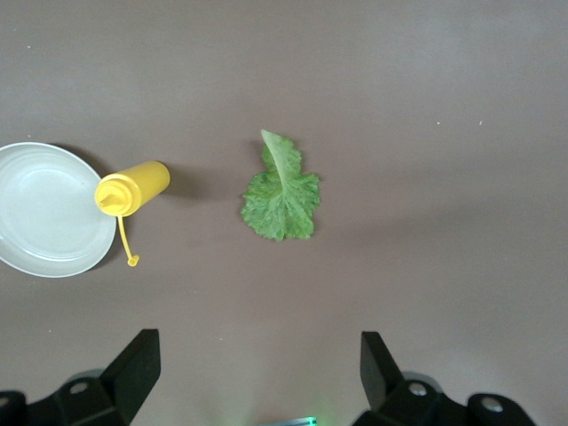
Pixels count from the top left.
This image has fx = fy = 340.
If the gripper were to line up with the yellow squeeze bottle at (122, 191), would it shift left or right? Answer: Left
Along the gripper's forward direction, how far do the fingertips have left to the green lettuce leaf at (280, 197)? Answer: Approx. 34.1cm
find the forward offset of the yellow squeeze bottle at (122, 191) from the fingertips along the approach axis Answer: Approx. 20.1cm
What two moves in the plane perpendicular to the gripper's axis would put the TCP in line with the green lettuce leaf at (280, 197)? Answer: Right 0.6cm, then up 4.5cm
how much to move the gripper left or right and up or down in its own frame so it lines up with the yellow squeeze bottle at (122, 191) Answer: Left 15.7cm, then up 6.1cm
